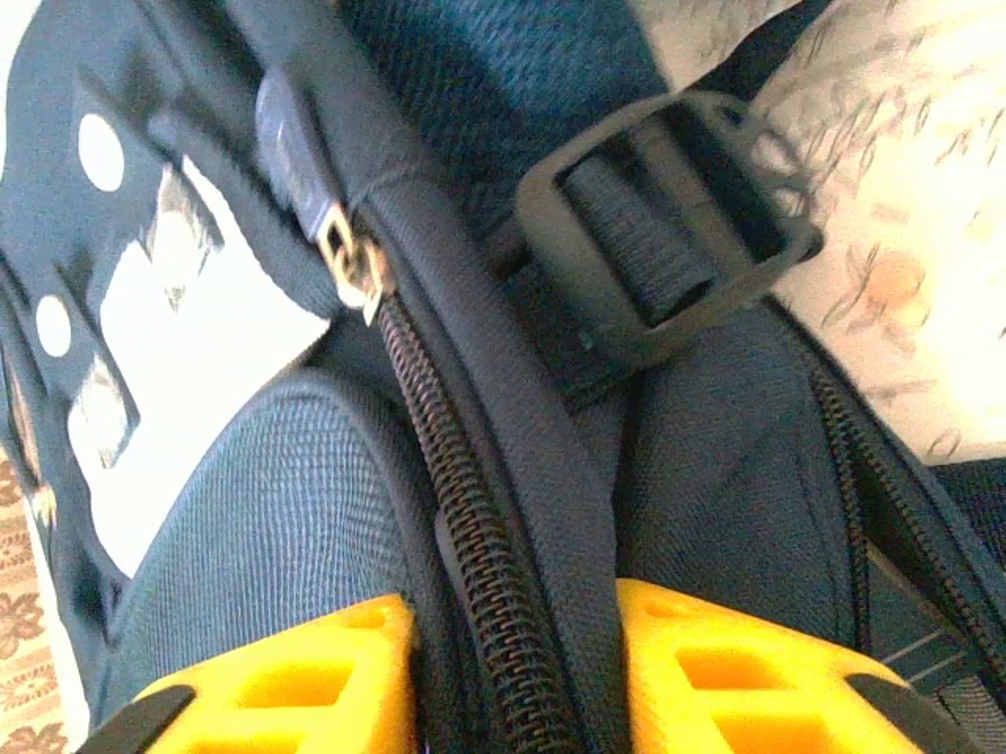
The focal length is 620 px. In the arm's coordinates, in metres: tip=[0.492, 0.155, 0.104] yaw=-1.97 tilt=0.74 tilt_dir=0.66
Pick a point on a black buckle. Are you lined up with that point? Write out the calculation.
Black buckle: pixel (695, 198)
Where the gripper would land if lowered vertically: (515, 610)
Gap right in the picture ≈ 0.018 m
Gap up in the picture ≈ 0.062 m
Picture right, in the arm's axes = (cos(yaw), sin(yaw)) = (cos(-1.97), sin(-1.97)) = (-0.389, -0.921)
Picture up, in the arm's axes = (-sin(yaw), cos(yaw)) = (0.921, -0.389)
Move = gap right * picture right + gap up * picture up = 0.018 * (-0.389, -0.921) + 0.062 * (0.921, -0.389) = (0.050, -0.041) m
Goal = tip + move = (0.492, 0.155) + (0.050, -0.041) = (0.542, 0.114) m
Distance to move = sqrt(0.050^2 + (-0.041)^2) = 0.065 m
Lined up (within 0.02 m)? 0.065 >= 0.02, so no
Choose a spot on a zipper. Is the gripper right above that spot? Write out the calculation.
Zipper: pixel (473, 536)
Where the gripper would land if lowered vertically: (515, 610)
Gap right in the picture ≈ 0.007 m, ignoring height (the point only appears left of the landing spot because of the viewpoint)
Gap up in the picture ≈ 0.018 m
Picture right, in the arm's axes = (cos(yaw), sin(yaw)) = (cos(-1.97), sin(-1.97)) = (-0.389, -0.921)
Picture up, in the arm's axes = (-sin(yaw), cos(yaw)) = (0.921, -0.389)
Move = gap right * picture right + gap up * picture up = 0.007 * (-0.389, -0.921) + 0.018 * (0.921, -0.389) = (0.014, -0.013) m
Goal = tip + move = (0.492, 0.155) + (0.014, -0.013) = (0.506, 0.142) m
Distance to move = sqrt(0.014^2 + (-0.013)^2) = 0.019 m
Lined up (within 0.02 m)? 0.019 < 0.02, so yes
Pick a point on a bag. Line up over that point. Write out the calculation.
Bag: pixel (269, 520)
Where the gripper would land if lowered vertically: (515, 610)
Gap right in the picture ≈ -0.045 m
Gap up in the picture ≈ 0.009 m
Picture right, in the arm's axes = (cos(yaw), sin(yaw)) = (cos(-1.97), sin(-1.97)) = (-0.389, -0.921)
Picture up, in the arm's axes = (-sin(yaw), cos(yaw)) = (0.921, -0.389)
Move = gap right * picture right + gap up * picture up = -0.045 * (-0.389, -0.921) + 0.009 * (0.921, -0.389) = (0.026, 0.038) m
Goal = tip + move = (0.492, 0.155) + (0.026, 0.038) = (0.518, 0.193) m
Distance to move = sqrt(0.026^2 + 0.038^2) = 0.046 m
Lined up already (within 0.02 m)? 0.046 >= 0.02, so no
